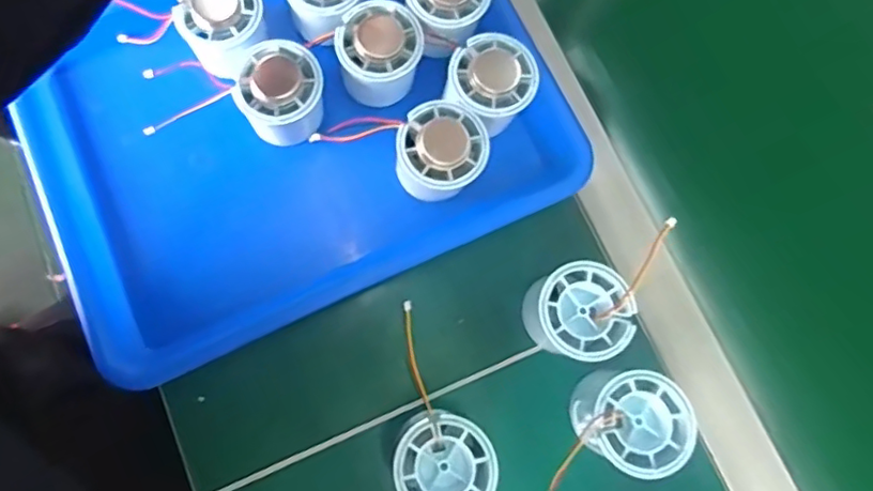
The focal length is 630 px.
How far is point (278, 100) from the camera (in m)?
0.393
